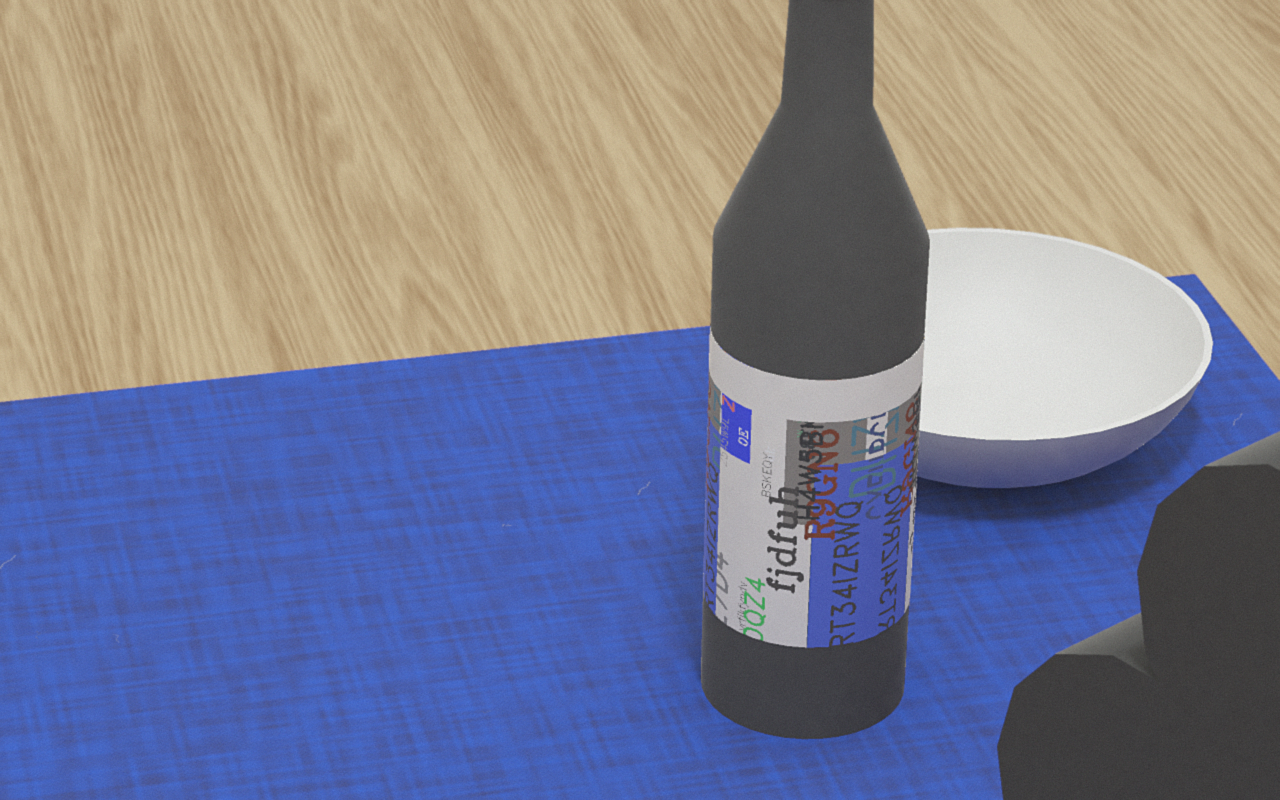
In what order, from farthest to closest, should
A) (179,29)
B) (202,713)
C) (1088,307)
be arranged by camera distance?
1. (179,29)
2. (1088,307)
3. (202,713)

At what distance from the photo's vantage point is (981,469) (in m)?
1.566

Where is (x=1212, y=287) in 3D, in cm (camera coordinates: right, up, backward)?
(46.3, 9.1, -323.3)

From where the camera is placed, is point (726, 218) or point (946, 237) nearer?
point (726, 218)

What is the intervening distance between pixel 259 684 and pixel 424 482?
0.516ft

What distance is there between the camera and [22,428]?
5.398 feet

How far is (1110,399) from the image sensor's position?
1661mm

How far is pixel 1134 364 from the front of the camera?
1.666 meters

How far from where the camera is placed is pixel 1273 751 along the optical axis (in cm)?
105.7

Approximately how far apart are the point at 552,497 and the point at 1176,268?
68.08 inches

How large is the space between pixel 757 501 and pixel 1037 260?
328 millimetres

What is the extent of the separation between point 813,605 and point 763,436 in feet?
0.228

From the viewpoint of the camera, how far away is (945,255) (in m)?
1.705

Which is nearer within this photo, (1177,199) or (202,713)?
(202,713)

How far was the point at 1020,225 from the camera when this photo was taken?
10.904ft

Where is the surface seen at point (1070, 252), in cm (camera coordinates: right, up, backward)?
(18.2, 6.3, -169.6)

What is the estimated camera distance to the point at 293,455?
5.346 ft

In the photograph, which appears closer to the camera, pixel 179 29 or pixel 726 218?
pixel 726 218

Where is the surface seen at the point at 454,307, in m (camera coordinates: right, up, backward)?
(-0.148, 0.074, -3.184)

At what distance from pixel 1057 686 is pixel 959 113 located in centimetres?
241.9

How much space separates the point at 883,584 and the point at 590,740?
12.1cm

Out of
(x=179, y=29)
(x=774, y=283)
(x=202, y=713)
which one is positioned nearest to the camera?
(x=774, y=283)

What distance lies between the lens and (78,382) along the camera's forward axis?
306.9 cm
